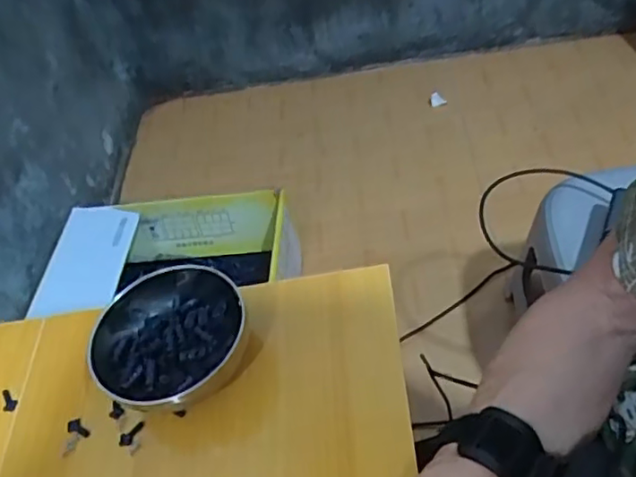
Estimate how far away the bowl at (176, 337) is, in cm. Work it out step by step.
Edge pixels: (89, 341), (246, 341)
True span ≈ 11.7 cm
Span in pixels = 246 - 89 = 157 px
Focal length ≈ 600 px
Depth = focal length × true span / span in pixels = 600 × 11.7 / 157 = 44.7 cm
